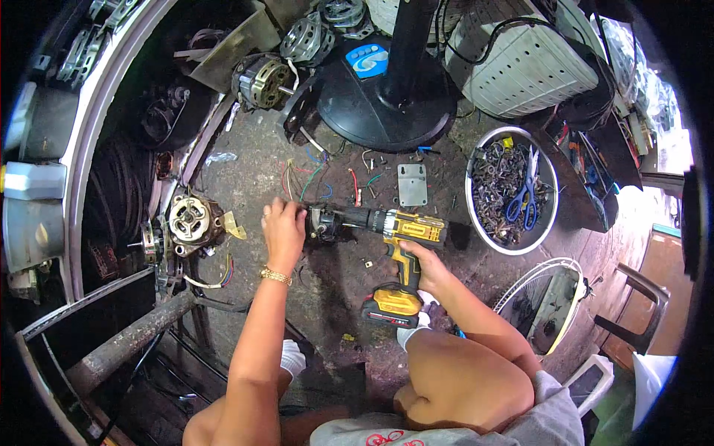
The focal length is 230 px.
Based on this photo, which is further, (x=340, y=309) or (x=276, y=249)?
(x=340, y=309)

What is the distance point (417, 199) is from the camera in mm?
517

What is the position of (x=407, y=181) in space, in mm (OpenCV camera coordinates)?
(135, -96, 511)

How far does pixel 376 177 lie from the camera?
0.52 metres

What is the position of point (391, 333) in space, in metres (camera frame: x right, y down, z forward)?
(0.121, 0.311, 0.588)

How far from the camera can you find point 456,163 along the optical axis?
1.632 ft

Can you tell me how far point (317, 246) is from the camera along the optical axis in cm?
55.9

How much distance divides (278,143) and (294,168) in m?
0.08

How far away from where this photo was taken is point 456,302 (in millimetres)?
354

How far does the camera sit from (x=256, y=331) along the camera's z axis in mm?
305

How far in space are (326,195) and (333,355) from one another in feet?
1.52

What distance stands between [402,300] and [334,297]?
23.4 centimetres

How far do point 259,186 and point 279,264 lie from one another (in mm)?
257

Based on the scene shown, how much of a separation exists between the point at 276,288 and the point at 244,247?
0.895 feet

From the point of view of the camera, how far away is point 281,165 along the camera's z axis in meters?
0.54

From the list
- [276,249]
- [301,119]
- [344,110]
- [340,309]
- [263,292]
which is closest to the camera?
[263,292]

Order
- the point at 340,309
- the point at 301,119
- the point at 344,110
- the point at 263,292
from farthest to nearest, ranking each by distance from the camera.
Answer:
the point at 340,309, the point at 301,119, the point at 344,110, the point at 263,292

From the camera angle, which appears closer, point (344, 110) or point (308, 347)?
point (344, 110)

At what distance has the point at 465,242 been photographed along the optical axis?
549 mm

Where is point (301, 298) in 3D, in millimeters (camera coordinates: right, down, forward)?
(-127, 201, 588)

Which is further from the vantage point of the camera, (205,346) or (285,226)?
(205,346)

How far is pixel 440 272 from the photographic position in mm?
375

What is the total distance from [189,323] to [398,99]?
0.98 metres
